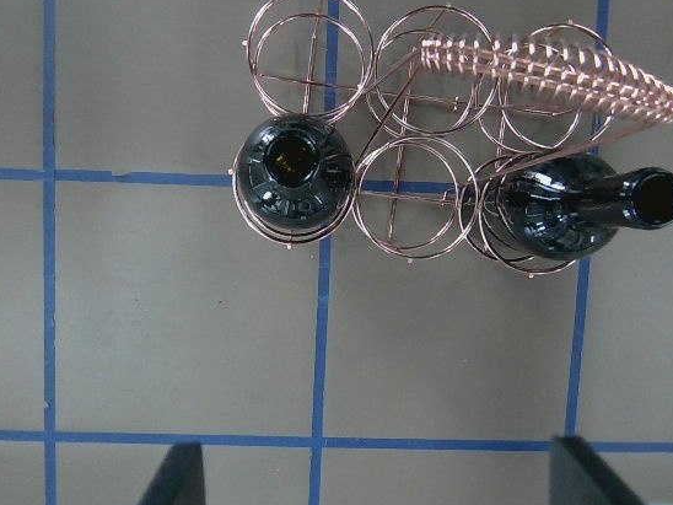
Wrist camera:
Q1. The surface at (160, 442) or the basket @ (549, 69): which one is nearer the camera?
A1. The basket @ (549, 69), it seems.

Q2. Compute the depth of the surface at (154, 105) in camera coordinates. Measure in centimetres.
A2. Depth: 48.9cm.

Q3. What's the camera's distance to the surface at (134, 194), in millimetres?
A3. It's 498mm away.

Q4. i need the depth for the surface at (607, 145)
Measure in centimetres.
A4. Approximately 50.8cm.

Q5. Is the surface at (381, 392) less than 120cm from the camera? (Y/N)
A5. Y

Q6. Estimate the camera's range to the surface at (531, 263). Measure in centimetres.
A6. 50.7cm.

